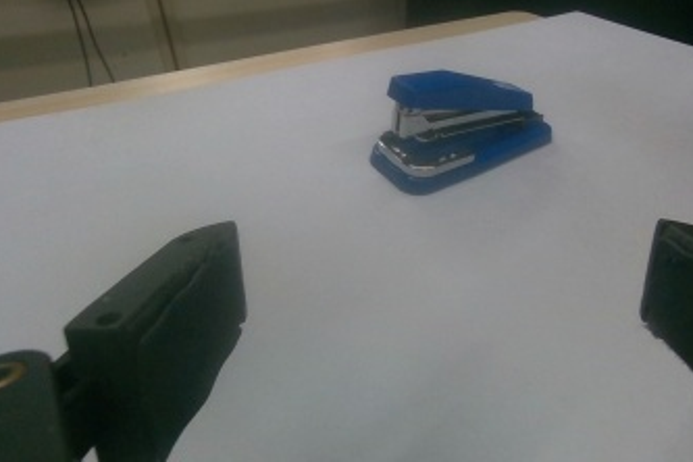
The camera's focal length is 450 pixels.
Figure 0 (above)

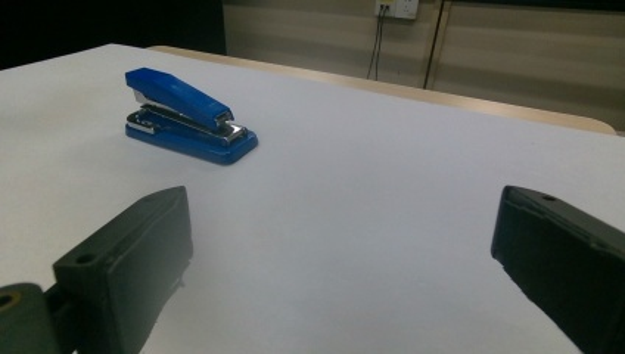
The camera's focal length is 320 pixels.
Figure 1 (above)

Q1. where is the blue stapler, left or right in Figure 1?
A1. left

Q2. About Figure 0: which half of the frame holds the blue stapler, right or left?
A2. right

